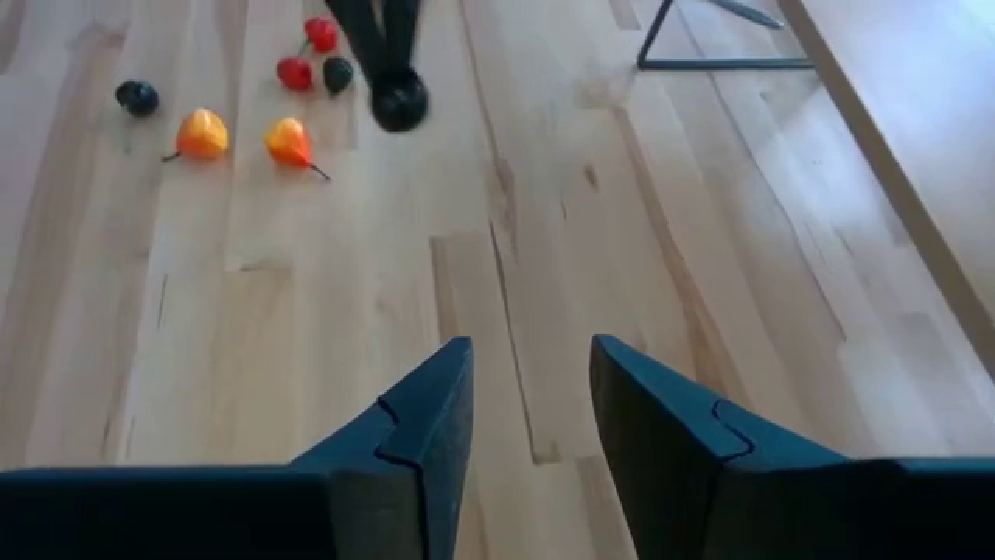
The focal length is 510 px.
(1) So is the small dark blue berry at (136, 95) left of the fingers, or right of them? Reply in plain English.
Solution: Compared with the jaws, the small dark blue berry at (136, 95) is off to the left.
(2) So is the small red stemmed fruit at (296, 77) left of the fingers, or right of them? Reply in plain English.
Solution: Compared with the jaws, the small red stemmed fruit at (296, 77) is off to the left.
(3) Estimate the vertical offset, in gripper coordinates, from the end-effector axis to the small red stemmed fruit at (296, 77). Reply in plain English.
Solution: The up/down move of the end effector in its own frame that lines it up with the small red stemmed fruit at (296, 77) is 6.3 cm up.
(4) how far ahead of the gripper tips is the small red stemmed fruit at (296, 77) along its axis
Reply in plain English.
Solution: The along-axis distance from the fingertips to the small red stemmed fruit at (296, 77) works out to 31.7 cm.
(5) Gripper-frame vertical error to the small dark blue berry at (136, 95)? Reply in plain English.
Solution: The up/down move of the end effector in its own frame that lines it up with the small dark blue berry at (136, 95) is 5.1 cm up.
